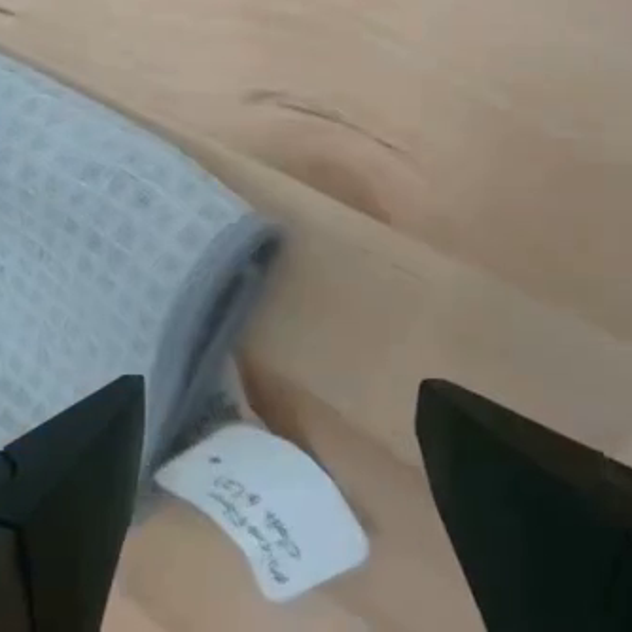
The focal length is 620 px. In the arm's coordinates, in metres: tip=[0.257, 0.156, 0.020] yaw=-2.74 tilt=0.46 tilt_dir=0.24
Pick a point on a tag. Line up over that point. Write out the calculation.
Tag: at (260, 506)
Where the gripper would land: (350, 336)
Error right in the image ≈ -0.021 m
Error up in the image ≈ -0.049 m
Image right, in the arm's axes = (cos(yaw), sin(yaw)) = (cos(-2.74), sin(-2.74)) = (-0.920, -0.391)
Image up, in the arm's axes = (-sin(yaw), cos(yaw)) = (0.391, -0.920)
Move = error right · image right + error up · image up = -0.021 · (-0.920, -0.391) + (-0.049) · (0.391, -0.920) = (0.000, 0.053) m
Goal = tip + move = (0.257, 0.156) + (0.000, 0.053) = (0.257, 0.209) m
Length of the move = √(0.000² + 0.053²) = 0.053 m
Lined up before moving (within 0.02 m)? 0.053 ≥ 0.02, so no
